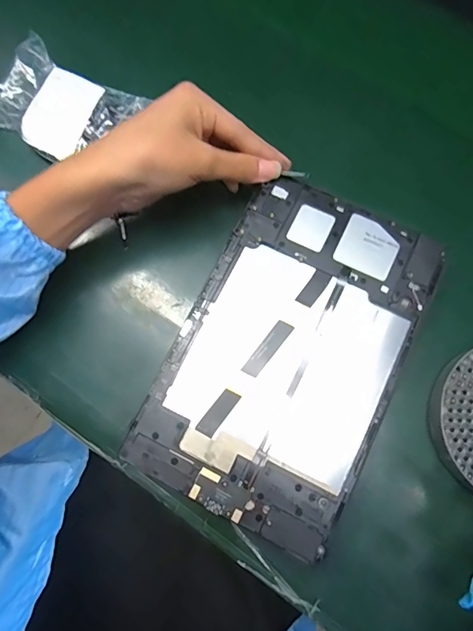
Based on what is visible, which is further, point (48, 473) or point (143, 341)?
point (48, 473)

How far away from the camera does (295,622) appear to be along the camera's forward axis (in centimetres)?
44.1

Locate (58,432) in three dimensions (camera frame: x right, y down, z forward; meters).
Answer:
(-0.209, 0.137, 0.499)

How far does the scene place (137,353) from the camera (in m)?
0.332

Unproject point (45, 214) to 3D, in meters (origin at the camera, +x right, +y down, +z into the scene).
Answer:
(-0.123, -0.065, 0.274)

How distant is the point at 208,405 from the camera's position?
29.2 centimetres

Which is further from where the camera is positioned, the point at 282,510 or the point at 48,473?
the point at 48,473

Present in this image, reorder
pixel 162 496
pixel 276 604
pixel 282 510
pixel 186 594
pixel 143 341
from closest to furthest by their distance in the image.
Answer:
pixel 282 510 < pixel 162 496 < pixel 143 341 < pixel 186 594 < pixel 276 604

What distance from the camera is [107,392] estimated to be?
12.86 inches

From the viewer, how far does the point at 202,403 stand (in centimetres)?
29.3

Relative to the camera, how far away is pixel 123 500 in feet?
1.425

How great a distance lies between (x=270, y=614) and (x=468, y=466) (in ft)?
0.885

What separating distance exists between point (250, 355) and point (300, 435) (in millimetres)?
63

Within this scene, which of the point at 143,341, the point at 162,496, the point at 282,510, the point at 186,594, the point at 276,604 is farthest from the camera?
the point at 276,604

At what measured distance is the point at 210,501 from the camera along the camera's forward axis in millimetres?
275

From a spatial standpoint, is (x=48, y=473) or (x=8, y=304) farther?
(x=48, y=473)

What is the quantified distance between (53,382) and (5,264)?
98 mm

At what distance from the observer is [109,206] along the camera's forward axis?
0.296 m

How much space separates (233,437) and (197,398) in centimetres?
3.6

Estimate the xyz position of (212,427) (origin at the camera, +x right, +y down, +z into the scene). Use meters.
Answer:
(-0.016, 0.076, 0.289)

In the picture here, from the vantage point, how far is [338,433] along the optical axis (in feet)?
0.932

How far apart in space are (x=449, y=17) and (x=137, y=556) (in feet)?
2.190

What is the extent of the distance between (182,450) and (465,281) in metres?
0.259
